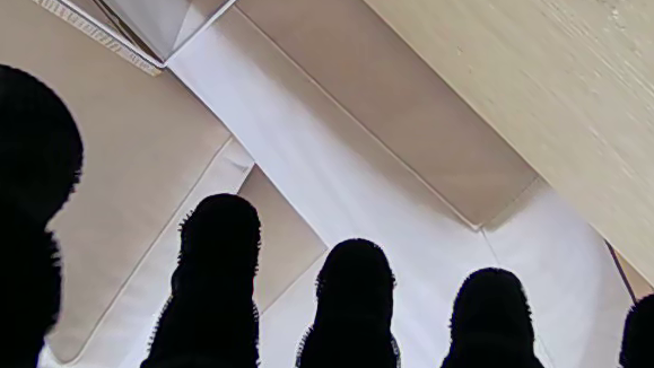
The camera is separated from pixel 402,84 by 0.503 m.
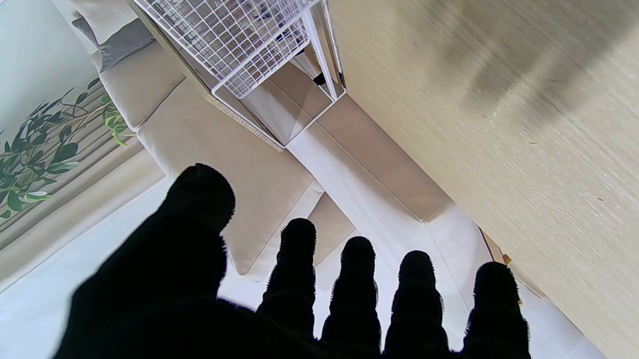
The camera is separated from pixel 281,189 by 0.541 m.
